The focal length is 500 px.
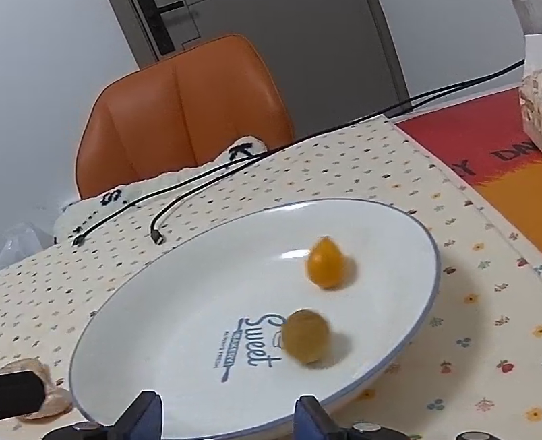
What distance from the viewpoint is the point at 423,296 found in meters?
0.213

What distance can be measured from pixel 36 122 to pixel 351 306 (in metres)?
1.730

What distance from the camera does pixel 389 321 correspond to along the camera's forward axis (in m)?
0.239

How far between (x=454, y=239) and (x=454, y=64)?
120.1 cm

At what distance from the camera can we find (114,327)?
293 mm

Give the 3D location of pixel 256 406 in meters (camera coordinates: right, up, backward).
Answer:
(-0.006, -0.088, -0.227)

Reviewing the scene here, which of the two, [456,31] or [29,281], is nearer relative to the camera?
[29,281]

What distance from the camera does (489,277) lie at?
0.847 feet

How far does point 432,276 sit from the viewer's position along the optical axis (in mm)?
218

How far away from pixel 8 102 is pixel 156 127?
39.91 inches

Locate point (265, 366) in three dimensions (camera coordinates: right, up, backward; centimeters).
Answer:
(-0.2, -7.5, -25.2)

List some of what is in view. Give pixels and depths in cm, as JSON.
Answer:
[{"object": "orange kumquat", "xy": [326, 263], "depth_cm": 28.6}, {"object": "white plate", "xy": [386, 244], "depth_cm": 28.0}, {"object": "brownish round fruit", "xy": [306, 335], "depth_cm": 23.8}]

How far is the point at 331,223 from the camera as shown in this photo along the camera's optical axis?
321mm

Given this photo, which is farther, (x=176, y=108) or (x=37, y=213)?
(x=37, y=213)

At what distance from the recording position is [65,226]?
94.6 centimetres

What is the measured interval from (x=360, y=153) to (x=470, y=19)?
86.3 centimetres

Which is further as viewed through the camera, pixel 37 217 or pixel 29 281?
pixel 37 217

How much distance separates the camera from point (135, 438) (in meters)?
0.097
